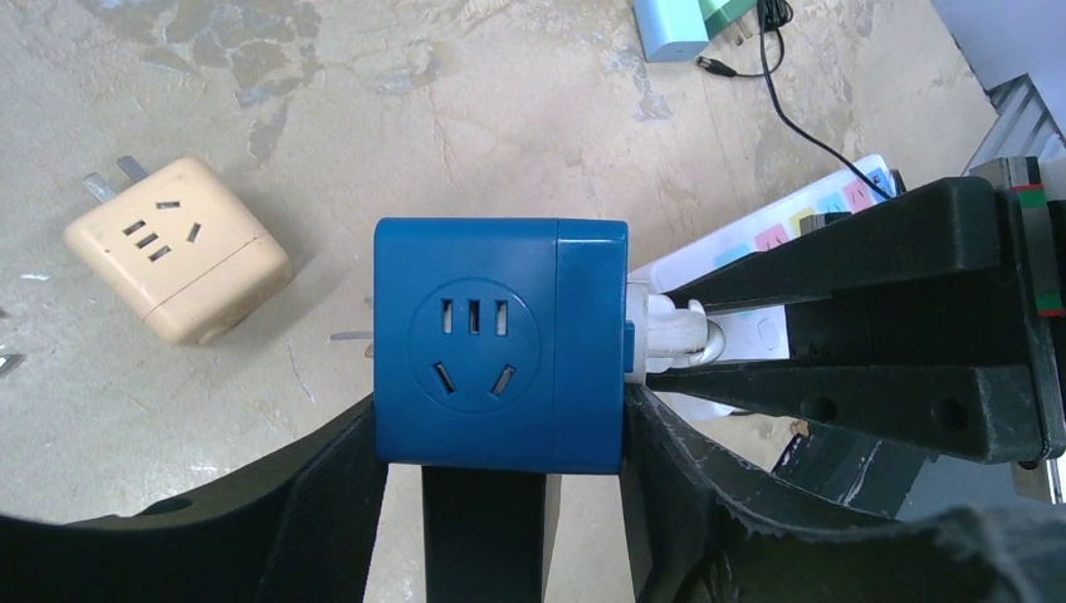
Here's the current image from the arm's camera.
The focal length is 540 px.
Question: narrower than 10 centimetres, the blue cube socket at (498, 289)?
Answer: Yep.

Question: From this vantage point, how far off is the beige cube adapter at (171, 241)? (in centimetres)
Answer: 20.6 centimetres.

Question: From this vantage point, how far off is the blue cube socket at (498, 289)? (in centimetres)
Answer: 12.0 centimetres.

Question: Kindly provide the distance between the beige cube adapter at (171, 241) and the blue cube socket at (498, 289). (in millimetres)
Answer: 160 millimetres.

